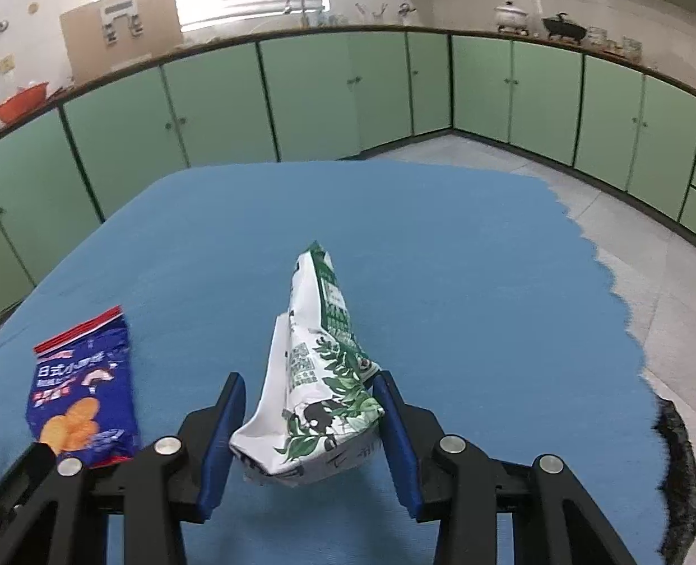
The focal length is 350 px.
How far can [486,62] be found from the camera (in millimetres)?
1744

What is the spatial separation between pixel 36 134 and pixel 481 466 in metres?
1.545

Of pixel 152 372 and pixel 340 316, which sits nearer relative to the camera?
pixel 340 316

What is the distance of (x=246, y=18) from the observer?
4.979 feet

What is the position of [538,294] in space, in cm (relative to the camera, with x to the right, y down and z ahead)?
(13.9, 0.8, 22.2)

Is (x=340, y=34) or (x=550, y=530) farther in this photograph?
(x=340, y=34)

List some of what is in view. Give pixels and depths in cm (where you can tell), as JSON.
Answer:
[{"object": "snack bag", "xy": [85, 397], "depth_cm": 15.6}, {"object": "tiled floor", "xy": [673, 274]}, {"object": "table", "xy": [477, 274], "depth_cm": 24.4}]

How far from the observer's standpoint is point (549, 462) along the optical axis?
0.068 metres

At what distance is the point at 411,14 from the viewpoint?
6.888ft

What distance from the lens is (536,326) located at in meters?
0.200

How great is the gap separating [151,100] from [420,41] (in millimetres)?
1596

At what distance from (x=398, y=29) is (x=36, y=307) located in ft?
6.908

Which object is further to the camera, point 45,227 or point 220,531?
point 45,227

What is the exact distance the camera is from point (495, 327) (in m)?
0.203

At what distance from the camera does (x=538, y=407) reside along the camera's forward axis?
0.157m

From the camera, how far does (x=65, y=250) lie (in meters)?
1.110

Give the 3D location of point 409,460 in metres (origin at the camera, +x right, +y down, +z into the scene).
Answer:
(0.016, 0.043, 0.074)

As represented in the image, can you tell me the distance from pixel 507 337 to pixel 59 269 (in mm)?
466
